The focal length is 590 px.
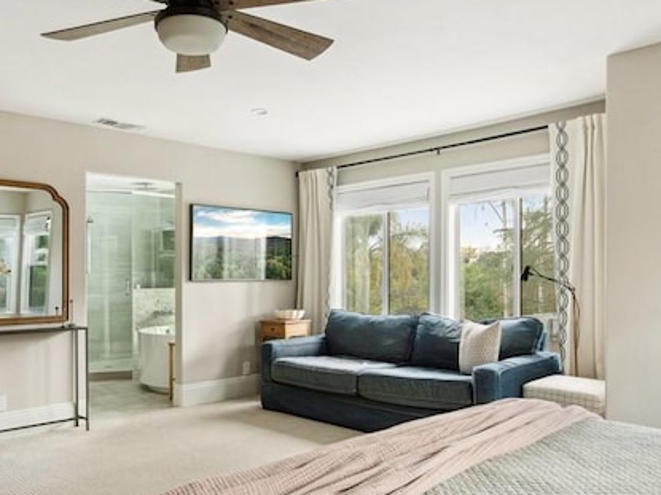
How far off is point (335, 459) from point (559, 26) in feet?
8.60

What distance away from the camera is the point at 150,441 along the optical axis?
4.39m

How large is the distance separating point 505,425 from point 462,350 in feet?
7.78

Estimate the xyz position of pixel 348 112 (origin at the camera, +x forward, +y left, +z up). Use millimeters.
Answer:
(4800, -132, 1081)

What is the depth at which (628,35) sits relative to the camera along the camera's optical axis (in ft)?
11.1

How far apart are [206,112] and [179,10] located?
8.05 ft

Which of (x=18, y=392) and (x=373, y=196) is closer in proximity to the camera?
(x=18, y=392)

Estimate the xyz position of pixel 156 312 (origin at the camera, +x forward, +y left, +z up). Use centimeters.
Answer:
(747, 225, -84)

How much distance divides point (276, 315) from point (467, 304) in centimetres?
202

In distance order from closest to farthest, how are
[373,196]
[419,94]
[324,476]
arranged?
[324,476] → [419,94] → [373,196]

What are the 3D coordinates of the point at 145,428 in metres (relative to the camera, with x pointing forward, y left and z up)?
(4.78, 1.54, -1.51)

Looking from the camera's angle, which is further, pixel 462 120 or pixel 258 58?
pixel 462 120

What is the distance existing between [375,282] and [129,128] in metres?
2.88

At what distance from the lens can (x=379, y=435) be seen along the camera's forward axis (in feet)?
6.87

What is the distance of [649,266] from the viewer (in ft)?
11.2

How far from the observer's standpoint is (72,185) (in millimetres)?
5006

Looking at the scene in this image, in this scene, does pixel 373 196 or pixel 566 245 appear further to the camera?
pixel 373 196

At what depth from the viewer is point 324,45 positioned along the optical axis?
262cm

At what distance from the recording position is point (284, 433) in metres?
4.63

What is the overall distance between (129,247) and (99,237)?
39 centimetres

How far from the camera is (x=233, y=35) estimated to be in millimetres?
3234

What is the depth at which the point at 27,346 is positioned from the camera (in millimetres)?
4696

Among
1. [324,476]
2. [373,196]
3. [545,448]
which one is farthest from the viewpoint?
[373,196]
